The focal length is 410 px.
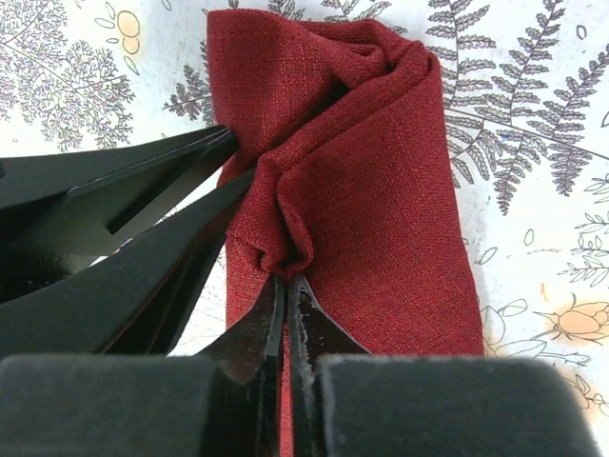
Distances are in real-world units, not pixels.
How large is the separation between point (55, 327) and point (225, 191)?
0.206ft

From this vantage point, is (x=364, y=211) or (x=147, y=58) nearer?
(x=364, y=211)

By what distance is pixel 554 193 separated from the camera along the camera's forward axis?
0.141m

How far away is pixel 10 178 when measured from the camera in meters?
0.095

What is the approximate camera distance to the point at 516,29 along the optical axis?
0.417 ft

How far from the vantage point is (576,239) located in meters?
0.144

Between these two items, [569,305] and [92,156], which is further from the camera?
[569,305]

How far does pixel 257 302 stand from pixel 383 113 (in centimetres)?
6.6

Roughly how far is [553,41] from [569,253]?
71 millimetres

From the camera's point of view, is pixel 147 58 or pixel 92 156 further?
pixel 147 58

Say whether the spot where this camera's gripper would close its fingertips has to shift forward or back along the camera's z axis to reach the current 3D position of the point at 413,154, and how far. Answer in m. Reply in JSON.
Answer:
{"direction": "back", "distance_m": 0.020}

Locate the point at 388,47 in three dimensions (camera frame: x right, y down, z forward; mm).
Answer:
(26, -57, 130)

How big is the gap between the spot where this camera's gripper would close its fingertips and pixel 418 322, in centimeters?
5.0

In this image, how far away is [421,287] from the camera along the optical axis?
0.145 m

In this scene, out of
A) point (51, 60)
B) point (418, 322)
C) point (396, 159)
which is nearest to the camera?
point (396, 159)

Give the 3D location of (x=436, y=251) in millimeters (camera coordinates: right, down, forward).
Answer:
(45, 8, 142)

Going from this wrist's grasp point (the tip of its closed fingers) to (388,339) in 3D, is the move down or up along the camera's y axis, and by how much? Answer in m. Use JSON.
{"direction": "down", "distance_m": 0.021}

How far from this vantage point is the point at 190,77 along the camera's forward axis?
6.52 inches

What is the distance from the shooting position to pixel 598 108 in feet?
0.421

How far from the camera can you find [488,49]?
0.131 m

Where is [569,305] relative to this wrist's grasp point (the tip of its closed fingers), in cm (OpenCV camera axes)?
(10.4, 0.8, 0.4)

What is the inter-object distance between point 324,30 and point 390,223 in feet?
0.224

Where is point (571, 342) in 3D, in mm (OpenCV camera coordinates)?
(101, 43, 158)

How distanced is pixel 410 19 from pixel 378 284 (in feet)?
0.288

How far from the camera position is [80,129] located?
0.193 metres

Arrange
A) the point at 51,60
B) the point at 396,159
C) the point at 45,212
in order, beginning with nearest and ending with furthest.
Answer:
1. the point at 45,212
2. the point at 396,159
3. the point at 51,60

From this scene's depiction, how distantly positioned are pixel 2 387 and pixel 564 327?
0.177 metres
